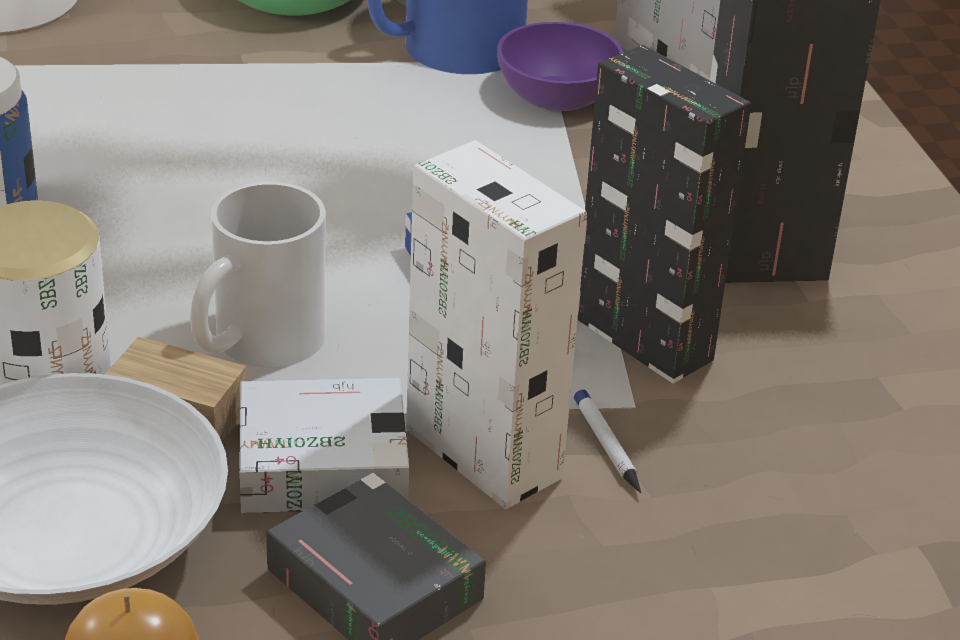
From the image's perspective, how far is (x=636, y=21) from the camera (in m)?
1.45

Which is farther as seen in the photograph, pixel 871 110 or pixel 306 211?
pixel 871 110

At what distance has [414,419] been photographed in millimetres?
1088

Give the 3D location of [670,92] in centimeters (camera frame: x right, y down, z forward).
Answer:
(10.5, -12.5, 106.2)

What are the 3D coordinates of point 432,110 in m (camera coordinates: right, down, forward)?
(-0.034, -0.151, 1.390)

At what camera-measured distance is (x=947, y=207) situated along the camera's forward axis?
4.319ft

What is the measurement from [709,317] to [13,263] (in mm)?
400

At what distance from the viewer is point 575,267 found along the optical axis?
3.225ft

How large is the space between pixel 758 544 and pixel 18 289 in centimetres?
41.8

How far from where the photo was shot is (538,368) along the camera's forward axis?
1004 mm

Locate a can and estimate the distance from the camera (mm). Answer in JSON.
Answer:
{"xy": [50, 292], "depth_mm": 1031}

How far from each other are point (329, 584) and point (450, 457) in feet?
0.46

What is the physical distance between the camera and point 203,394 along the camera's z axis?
1068 millimetres

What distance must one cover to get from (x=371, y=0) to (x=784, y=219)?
37.4 cm

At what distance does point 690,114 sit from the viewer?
1.04m

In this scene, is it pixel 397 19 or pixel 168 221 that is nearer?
pixel 168 221

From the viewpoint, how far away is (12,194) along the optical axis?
4.001 feet

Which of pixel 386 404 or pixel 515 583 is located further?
pixel 386 404
